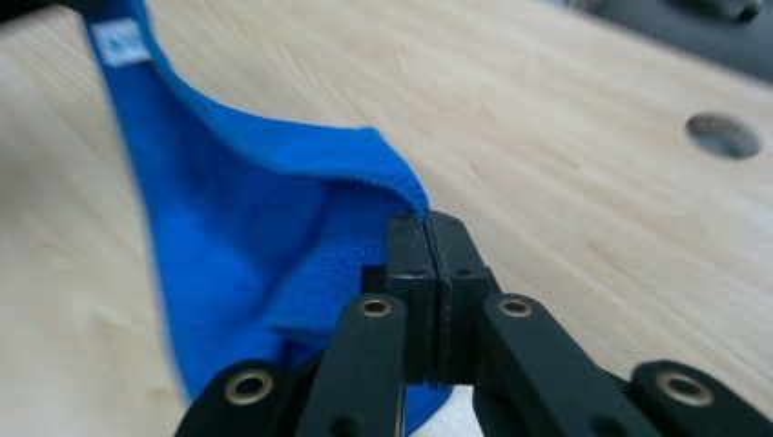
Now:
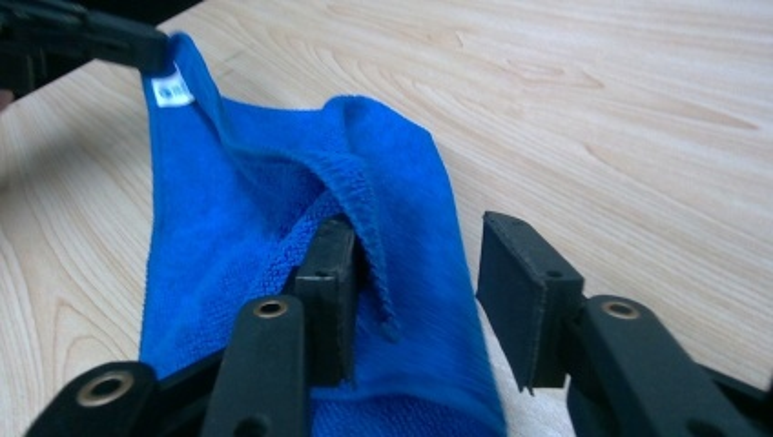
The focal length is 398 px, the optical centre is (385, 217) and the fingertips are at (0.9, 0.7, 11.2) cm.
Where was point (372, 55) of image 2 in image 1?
[325, 61]
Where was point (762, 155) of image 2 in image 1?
[578, 187]
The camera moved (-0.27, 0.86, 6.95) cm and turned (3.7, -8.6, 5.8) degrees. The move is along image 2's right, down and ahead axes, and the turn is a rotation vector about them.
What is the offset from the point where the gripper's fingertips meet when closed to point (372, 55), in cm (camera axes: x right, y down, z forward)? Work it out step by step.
Same point in image 1: (325, 61)
Lens distortion: small
With the camera's turn undone = (325, 61) rotated by (-3.7, 8.6, -5.8) degrees = (372, 95)
Disparity in y = 95 − 55 = 40 px
Pixels from centre = 95 − 217 = -122 px
Depth = (focal length × move down − pixels from centre × move ahead) / disparity = (398 × 0.86 − (-122) × 6.95) / 40 = (342.28 − (-847.9)) / 40 = 1190.18 / 40 = 29.8 cm
Right of the camera ≈ -1.0 cm
Down from the camera ≈ -12.3 cm
Offset = (right, down, depth) − fingertips = (-1.0, -12.3, 29.8) − (0.9, 0.7, 11.2) = (-1.9, -13.0, 18.6) cm
Between the fingers? no
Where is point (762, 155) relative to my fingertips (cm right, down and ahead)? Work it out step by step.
Same point in image 1: (578, 187)
Lens distortion: small
With the camera's turn undone = (578, 187) rotated by (-3.7, 8.6, -5.8) degrees = (654, 187)
Disparity in x = 654 − 762 = -108 px
Pixels from centre = 654 − 385 = 269 px
Depth = (focal length × move right − pixels from centre × move ahead) / disparity = (398 × (-0.27) − 269 × 6.95) / (-108) = (-107.46 − 1869.55) / (-108) = -1977.01 / (-108) = 18.3 cm
Right of the camera ≈ 17.5 cm
Down from the camera ≈ -2.9 cm
Offset = (right, down, depth) − fingertips = (17.5, -2.9, 18.3) − (0.9, 0.7, 11.2) = (16.6, -3.6, 7.1) cm
Between the fingers? no
